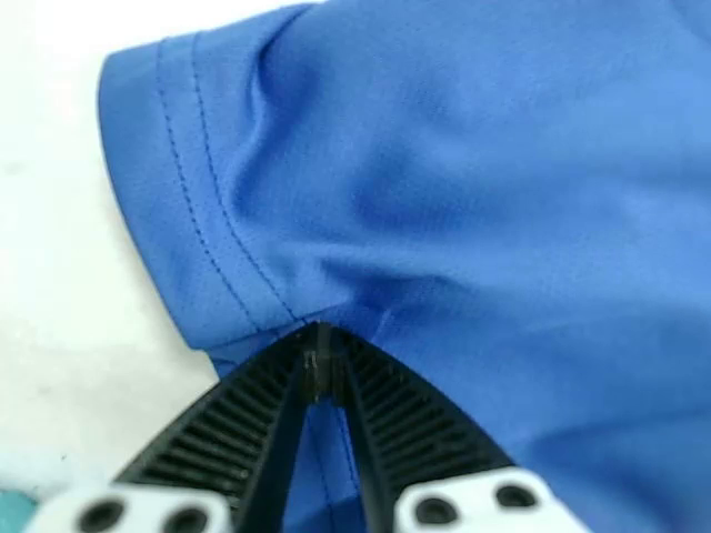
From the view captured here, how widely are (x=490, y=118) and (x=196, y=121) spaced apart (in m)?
0.07

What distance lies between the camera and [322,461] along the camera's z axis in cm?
13.1

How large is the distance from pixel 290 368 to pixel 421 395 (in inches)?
1.19

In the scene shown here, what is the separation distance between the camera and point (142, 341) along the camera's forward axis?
13.1 centimetres

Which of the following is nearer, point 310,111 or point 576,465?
point 310,111

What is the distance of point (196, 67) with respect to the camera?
11.2 centimetres

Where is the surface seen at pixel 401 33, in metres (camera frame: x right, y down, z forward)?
(0.010, -0.052, 0.112)

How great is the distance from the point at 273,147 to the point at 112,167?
0.120 feet

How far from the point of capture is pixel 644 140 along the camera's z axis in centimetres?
12.4

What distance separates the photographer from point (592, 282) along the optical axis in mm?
126

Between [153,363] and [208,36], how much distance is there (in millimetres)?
82

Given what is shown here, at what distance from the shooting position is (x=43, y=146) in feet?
0.40

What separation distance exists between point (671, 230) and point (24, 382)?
0.575 ft

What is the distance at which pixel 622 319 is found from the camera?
0.13 meters

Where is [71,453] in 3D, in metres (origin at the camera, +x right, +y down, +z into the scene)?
(-0.078, 0.052, 0.139)

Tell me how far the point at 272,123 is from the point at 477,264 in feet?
0.20

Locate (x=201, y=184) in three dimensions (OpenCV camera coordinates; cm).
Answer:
(-3.5, -1.9, 11.6)

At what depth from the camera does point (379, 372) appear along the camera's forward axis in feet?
0.34

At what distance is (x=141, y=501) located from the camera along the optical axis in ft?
0.24
